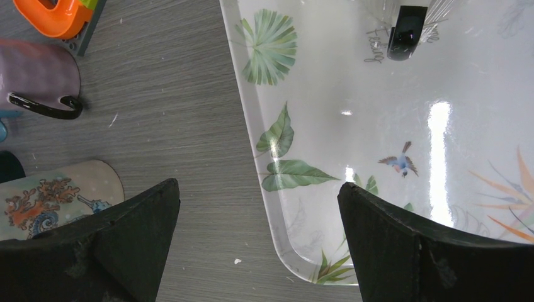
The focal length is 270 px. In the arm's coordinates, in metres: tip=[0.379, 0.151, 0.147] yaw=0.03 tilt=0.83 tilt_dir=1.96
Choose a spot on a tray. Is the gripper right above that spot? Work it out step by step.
Tray: pixel (409, 127)
Spot straight below the gripper: (306, 159)
Gap right in the image ≈ 0.088 m
Gap up in the image ≈ 0.031 m
Image right, in the arm's axes = (cos(yaw), sin(yaw)) = (cos(0.03), sin(0.03)) = (1.000, 0.030)
Image up, in the arm's axes = (-sin(yaw), cos(yaw)) = (-0.030, 1.000)
Move = gap right * image right + gap up * image up = 0.088 * (1.000, 0.030) + 0.031 * (-0.030, 1.000) = (0.087, 0.034) m
Target = tip + move = (0.379, 0.151) + (0.087, 0.034) = (0.466, 0.185) m
Length of the move = sqrt(0.087^2 + 0.034^2) = 0.093 m
Lined up (within 0.02 m)? 0.093 >= 0.02, so no
